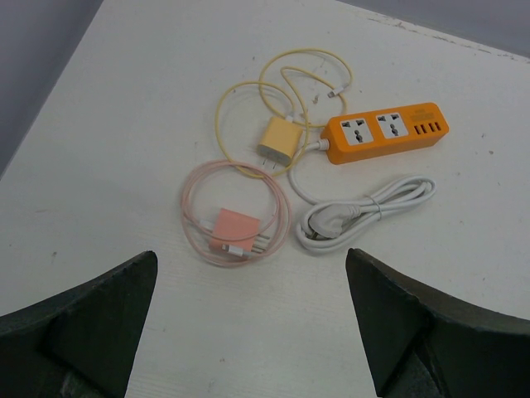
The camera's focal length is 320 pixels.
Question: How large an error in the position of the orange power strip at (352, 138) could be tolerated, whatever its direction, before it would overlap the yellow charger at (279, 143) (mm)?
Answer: Around 28 millimeters

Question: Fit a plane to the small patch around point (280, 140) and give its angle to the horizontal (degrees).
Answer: Around 1 degree

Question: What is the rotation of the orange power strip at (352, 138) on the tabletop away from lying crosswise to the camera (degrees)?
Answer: Around 16 degrees

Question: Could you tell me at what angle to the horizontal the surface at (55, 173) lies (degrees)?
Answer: Around 0 degrees

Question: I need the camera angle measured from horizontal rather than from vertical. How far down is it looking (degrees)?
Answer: Around 67 degrees

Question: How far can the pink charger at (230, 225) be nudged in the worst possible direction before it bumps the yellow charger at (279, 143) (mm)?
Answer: Around 77 millimeters

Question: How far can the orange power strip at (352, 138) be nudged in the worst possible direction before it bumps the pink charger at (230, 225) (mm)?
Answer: Around 121 millimeters

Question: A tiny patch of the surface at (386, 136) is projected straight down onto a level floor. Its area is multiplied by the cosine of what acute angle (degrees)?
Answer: Around 1 degree

